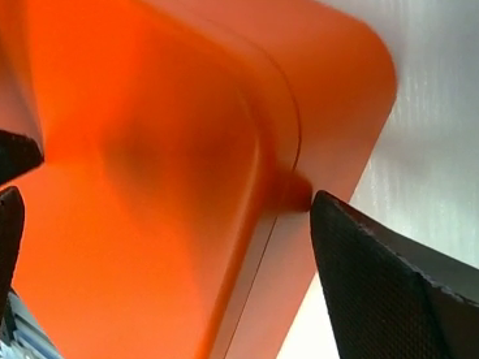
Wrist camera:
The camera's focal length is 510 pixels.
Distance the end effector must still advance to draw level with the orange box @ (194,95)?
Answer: 0.8 cm ahead.
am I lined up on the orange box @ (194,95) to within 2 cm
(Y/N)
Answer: N
